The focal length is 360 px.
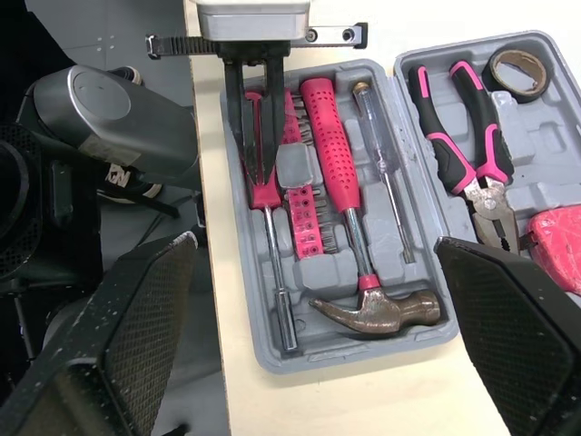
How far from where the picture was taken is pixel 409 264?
0.217m

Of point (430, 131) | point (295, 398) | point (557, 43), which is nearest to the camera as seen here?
point (295, 398)

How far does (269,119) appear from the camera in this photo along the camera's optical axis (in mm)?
205

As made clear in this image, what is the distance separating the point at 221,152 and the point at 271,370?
15.5 centimetres

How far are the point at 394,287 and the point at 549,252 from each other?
97 millimetres

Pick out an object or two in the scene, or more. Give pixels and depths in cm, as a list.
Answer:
- pliers [491, 143]: 23.4 cm
- tool case [258, 302]: 21.1 cm

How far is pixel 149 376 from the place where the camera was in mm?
69

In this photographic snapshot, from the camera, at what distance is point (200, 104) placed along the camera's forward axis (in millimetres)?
278

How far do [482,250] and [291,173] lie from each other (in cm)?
16.3

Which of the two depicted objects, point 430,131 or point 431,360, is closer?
point 431,360

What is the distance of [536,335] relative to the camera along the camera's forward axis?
0.061 m

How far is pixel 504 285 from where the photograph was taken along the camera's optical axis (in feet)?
0.228

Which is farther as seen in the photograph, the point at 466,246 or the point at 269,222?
the point at 269,222

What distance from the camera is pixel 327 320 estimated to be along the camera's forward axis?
0.701 feet

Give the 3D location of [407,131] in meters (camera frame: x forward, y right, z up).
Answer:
(0.238, 0.079, 0.061)

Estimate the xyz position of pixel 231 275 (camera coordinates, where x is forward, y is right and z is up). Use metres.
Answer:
(0.233, -0.039, -0.036)

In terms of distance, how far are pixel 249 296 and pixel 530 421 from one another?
0.164m

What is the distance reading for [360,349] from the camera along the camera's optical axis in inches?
7.84
